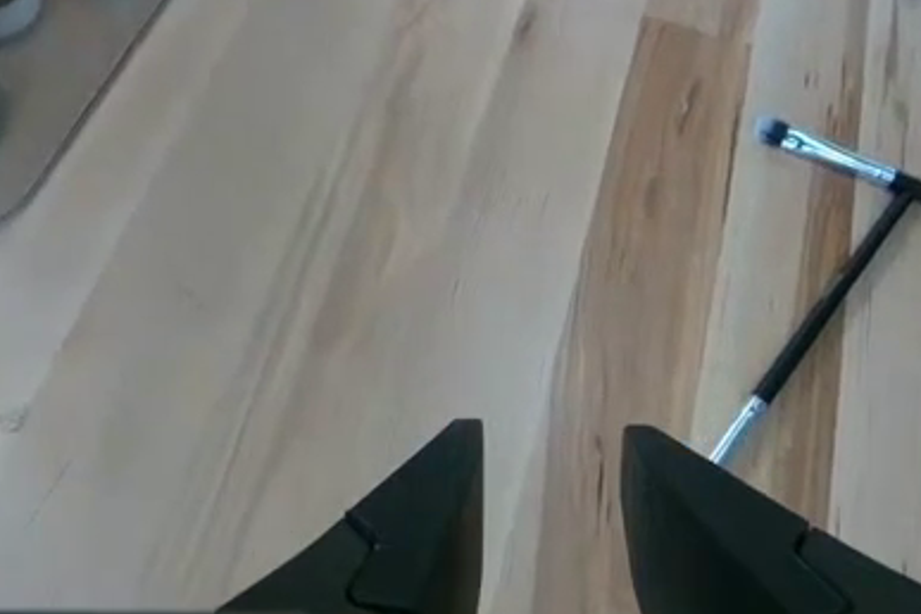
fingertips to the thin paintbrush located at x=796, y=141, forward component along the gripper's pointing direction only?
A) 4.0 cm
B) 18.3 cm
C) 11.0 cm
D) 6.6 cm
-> B
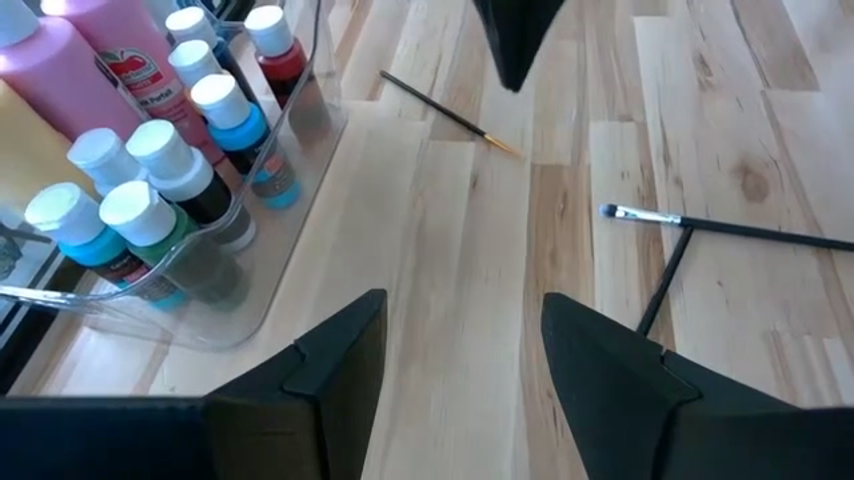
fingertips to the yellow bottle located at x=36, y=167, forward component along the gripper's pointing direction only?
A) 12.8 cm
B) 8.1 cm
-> A
